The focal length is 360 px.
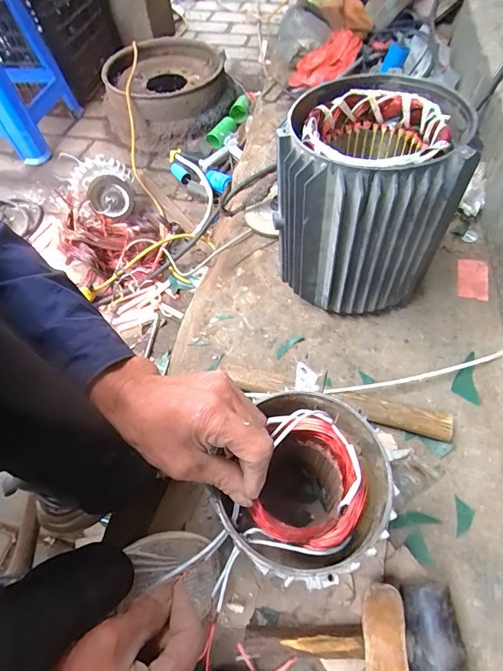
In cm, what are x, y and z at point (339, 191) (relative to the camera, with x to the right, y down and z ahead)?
(10.3, -16.8, 42.6)

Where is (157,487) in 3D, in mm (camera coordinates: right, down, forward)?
(-123, 199, 476)

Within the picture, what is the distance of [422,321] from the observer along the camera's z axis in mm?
605

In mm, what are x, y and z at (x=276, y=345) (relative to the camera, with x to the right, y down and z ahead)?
(41, 17, 593)

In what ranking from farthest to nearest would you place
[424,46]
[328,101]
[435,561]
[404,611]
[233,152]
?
1. [233,152]
2. [424,46]
3. [328,101]
4. [435,561]
5. [404,611]

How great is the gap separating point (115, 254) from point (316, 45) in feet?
2.792

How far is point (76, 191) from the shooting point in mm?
959

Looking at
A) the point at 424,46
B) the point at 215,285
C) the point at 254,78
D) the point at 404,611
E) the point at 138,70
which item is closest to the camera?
the point at 404,611

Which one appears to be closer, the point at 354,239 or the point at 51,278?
the point at 51,278

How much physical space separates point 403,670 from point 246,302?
0.512 m

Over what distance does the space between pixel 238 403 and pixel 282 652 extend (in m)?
0.284

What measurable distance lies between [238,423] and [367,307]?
0.403 m

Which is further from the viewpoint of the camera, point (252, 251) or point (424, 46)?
point (424, 46)

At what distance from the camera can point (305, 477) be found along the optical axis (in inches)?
18.58

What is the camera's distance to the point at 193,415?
0.830 feet

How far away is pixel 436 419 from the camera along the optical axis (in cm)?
48.2

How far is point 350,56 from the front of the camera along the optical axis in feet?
3.437

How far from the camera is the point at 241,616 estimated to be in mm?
396

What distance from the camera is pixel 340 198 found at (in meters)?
0.431

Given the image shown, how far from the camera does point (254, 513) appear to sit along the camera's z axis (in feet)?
0.997

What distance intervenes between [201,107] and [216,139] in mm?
131

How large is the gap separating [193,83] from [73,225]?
803 millimetres

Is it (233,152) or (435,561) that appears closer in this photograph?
(435,561)
